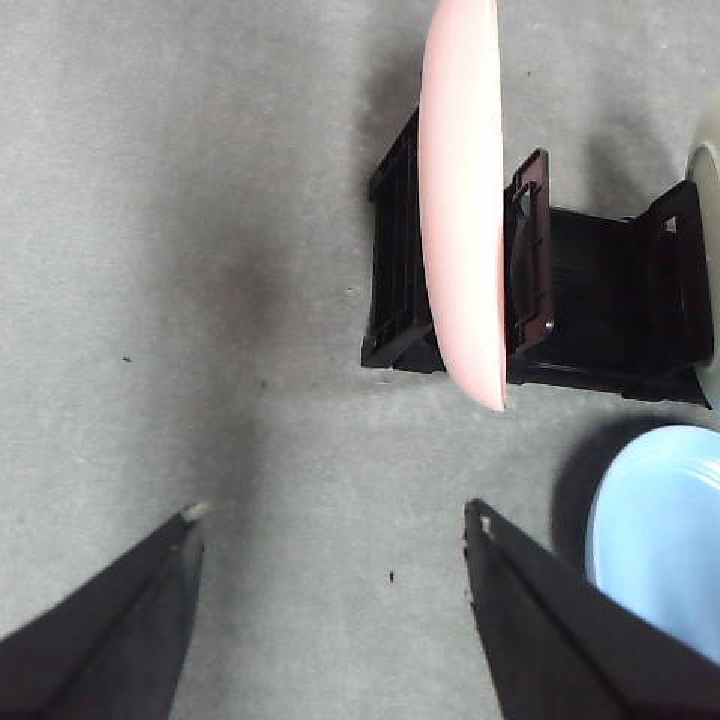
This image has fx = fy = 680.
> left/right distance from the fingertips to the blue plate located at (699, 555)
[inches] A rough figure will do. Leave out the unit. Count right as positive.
9
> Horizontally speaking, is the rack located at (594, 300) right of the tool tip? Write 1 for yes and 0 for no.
1
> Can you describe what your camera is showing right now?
I'm looking down at a grey surface with my two dark gripper fingers at the bottom of the view. A black rack at the upper right holds a pink dish on its edge, with a pale dish at its far right end. A light blue dish lies below the rack, partly cut off by the right edge of the picture.
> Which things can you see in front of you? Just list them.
A black rack, a pink dish, a pale dish, a light blue dish and my gripper fingers
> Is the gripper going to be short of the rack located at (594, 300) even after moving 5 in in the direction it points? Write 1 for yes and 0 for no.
1
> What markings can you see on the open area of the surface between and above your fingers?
A few small dark specks
